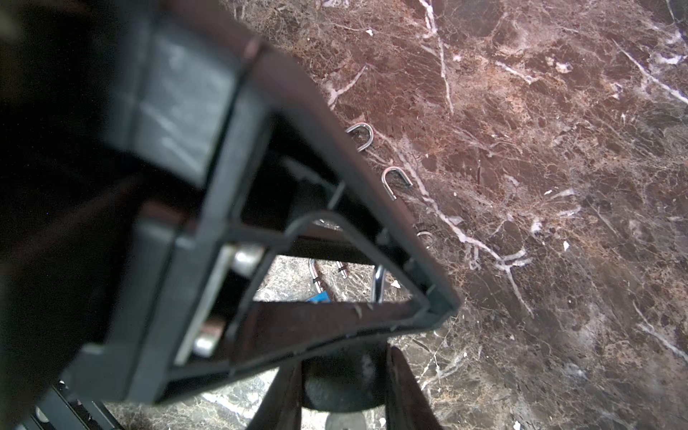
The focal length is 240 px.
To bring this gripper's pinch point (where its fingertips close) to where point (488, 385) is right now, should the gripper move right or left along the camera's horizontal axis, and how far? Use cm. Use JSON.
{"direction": "right", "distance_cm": 13.2}

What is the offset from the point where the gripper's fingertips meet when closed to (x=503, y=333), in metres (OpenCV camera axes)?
(0.149, 0.043, 0.125)

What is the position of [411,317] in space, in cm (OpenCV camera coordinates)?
(2.1, 2.6, 7.1)

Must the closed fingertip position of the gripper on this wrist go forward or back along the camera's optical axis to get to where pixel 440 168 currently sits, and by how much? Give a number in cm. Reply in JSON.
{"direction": "forward", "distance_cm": 15.2}

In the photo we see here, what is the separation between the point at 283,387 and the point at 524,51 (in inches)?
14.22

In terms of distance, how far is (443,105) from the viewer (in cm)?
25.6

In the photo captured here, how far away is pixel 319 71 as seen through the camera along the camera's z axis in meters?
0.27

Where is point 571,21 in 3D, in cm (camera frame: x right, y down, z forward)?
(25.0, -20.6, 26.3)

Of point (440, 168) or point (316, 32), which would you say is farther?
point (316, 32)

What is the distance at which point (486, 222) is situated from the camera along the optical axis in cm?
23.5

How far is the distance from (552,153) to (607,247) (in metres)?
0.10

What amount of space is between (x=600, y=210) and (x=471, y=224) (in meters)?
0.12

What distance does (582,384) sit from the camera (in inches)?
8.26

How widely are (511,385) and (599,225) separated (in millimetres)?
164

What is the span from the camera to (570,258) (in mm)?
226

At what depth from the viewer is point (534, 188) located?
23.8 centimetres

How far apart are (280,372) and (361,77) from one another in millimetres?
275

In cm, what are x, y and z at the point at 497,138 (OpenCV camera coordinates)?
(16.0, -8.1, 24.8)

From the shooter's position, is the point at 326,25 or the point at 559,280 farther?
the point at 326,25

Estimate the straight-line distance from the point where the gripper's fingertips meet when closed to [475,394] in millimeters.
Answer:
192

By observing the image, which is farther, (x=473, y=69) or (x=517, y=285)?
(x=473, y=69)

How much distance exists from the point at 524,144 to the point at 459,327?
18.3 centimetres

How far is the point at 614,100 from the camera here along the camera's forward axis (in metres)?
0.25

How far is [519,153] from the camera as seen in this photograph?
9.60 inches

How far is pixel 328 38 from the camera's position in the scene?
0.28m
